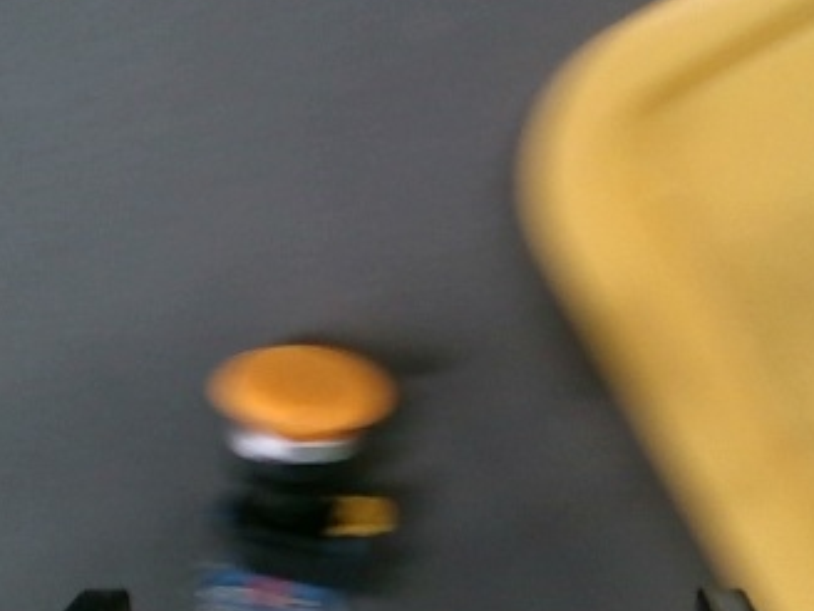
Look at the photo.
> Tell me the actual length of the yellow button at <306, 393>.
51mm
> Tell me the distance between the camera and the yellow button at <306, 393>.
236mm
